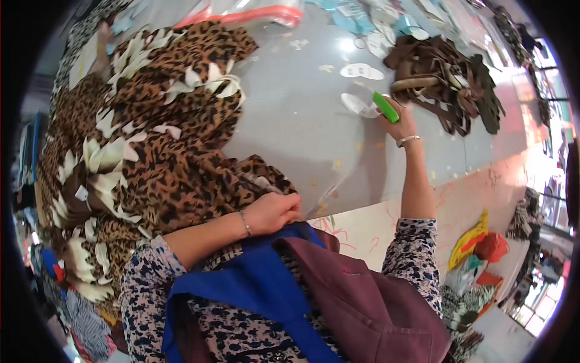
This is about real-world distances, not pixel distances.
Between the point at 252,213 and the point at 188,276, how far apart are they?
146mm

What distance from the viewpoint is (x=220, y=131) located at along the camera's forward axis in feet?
1.348

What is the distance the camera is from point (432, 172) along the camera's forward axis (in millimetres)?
478

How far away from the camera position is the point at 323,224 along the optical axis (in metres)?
1.281

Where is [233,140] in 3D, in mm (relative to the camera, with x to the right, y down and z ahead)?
(-153, -108, 428)

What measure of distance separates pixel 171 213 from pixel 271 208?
7.38 inches

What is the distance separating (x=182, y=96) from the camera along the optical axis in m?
0.351

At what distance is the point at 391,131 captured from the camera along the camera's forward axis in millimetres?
367

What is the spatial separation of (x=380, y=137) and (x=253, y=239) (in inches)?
15.54

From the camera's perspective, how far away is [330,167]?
1.474ft

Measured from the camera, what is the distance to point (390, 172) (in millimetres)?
466

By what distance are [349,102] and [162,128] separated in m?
0.467

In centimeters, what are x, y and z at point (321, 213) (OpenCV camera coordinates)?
(6.4, 7.2, 46.5)

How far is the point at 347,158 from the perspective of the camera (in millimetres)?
447

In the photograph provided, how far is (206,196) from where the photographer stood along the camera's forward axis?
1.161 ft

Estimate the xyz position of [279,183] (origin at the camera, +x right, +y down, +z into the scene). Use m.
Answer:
(-0.040, -0.003, 0.432)
